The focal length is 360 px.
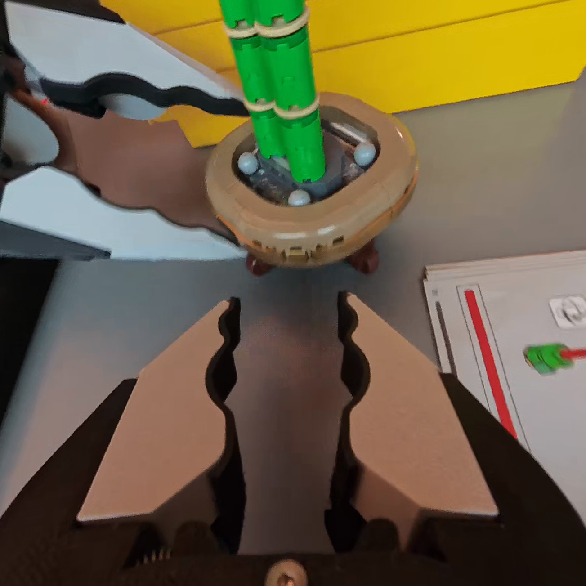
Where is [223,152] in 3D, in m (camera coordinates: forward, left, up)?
(0.187, 0.034, 0.067)

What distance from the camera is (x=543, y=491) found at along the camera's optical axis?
0.204ft

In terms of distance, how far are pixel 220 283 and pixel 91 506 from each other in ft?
0.523

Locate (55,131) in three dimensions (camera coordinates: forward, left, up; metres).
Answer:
(0.190, 0.118, 0.077)

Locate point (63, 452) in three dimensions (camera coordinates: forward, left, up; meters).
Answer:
(0.070, 0.047, -0.033)

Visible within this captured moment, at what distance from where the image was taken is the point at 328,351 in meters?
0.178

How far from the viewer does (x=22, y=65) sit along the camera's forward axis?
159mm

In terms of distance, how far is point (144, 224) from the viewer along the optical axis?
16.3 centimetres

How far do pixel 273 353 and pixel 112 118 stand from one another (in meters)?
0.277

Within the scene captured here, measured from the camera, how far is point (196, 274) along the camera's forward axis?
0.220 m

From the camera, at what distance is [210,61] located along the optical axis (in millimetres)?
232

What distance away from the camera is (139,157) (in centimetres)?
29.6

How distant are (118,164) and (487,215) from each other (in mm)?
265

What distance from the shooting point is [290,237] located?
0.499ft

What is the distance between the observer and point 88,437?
7.4 centimetres

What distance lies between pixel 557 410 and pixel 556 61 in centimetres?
21.7
